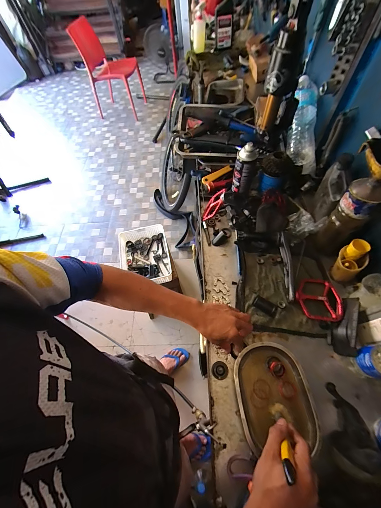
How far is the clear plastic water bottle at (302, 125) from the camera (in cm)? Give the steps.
Edge pixels: (305, 74), (302, 174)
True span ≈ 34.3 cm
Span in pixels = √((305 - 302)² + (174 - 74)²) = 100 px
Focal length ≈ 220 px
Distance = focal length × true span / span in pixels = 220 × 34.3 / 100 = 75.5 cm
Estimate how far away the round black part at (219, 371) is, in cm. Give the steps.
Edge pixels: (219, 361), (219, 380)
True span ≈ 4.4 cm
Span in pixels = 380 - 361 = 19 px
Distance = focal length × true span / span in pixels = 220 × 4.4 / 19 = 50.9 cm
